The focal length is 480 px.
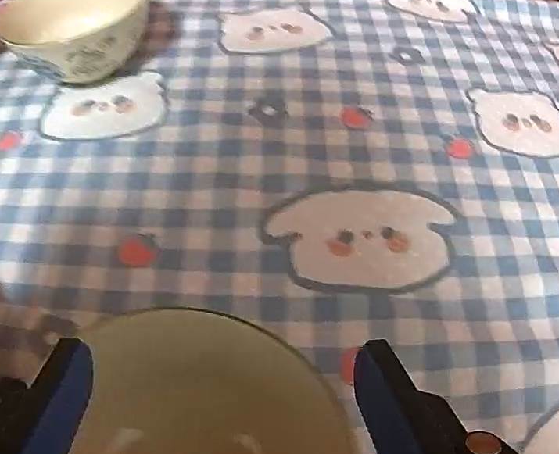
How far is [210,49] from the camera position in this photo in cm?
38.6

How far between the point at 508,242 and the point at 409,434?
23.9 cm

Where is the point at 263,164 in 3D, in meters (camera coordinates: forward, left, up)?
(0.313, 0.010, 0.041)

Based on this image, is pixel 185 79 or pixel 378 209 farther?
pixel 185 79

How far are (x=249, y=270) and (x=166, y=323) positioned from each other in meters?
0.105

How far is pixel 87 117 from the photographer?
33.6 centimetres

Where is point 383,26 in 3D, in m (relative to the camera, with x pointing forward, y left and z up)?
(0.418, -0.101, 0.186)

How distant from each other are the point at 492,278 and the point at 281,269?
129 mm

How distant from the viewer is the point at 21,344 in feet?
0.770

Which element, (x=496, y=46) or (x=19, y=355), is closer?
(x=19, y=355)

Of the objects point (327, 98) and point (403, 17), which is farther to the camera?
point (403, 17)

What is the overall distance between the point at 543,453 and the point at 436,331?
0.095 m

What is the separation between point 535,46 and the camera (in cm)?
42.2

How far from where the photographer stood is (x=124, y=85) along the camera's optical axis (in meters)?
0.359

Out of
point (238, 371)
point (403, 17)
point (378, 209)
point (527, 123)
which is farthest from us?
point (403, 17)

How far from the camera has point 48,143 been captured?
32.2cm

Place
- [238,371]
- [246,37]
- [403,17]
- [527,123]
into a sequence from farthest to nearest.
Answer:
[403,17], [246,37], [527,123], [238,371]

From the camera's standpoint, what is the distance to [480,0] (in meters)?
0.451

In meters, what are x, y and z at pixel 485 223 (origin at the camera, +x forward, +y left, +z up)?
(0.293, -0.135, 0.002)

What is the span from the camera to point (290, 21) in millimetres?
416

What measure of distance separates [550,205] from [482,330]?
11.9 centimetres

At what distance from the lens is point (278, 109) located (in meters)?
0.345
